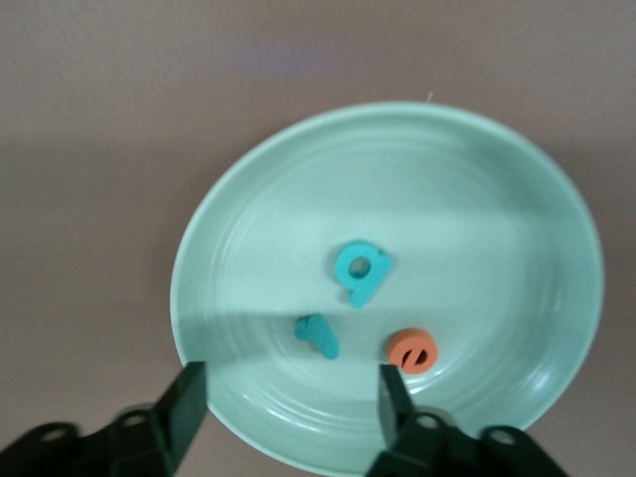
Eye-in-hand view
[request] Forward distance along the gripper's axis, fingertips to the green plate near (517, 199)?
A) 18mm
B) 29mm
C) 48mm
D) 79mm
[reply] A
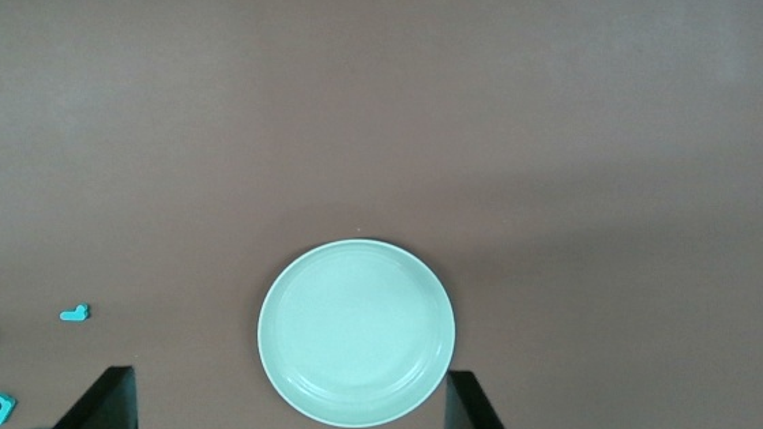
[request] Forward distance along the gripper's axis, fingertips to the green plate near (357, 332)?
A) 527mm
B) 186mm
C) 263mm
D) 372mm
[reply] D
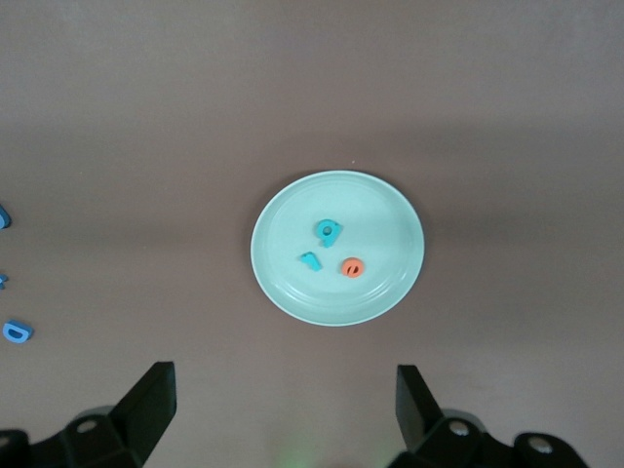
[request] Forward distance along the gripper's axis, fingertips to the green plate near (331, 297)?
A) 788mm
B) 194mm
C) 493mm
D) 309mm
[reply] D
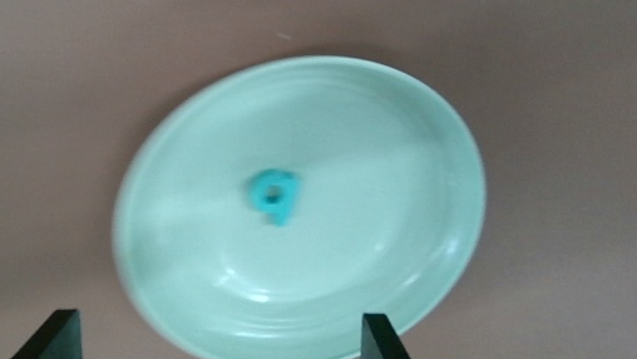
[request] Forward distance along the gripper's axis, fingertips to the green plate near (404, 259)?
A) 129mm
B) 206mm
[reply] A
